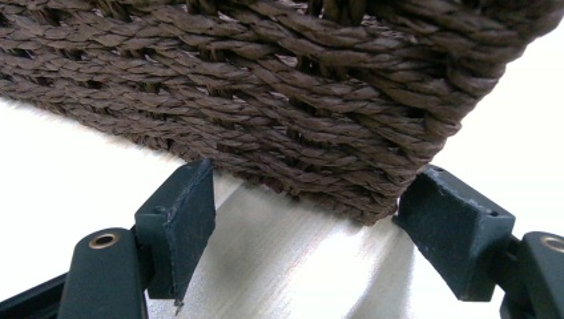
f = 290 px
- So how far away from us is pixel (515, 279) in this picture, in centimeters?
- 6.0 cm
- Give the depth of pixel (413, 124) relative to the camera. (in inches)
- 2.7 in
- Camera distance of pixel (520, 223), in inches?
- 4.3 in
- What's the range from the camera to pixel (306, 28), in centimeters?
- 6.0 cm
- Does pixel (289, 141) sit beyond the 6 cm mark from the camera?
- Yes
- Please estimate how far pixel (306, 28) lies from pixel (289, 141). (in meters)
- 0.034 m
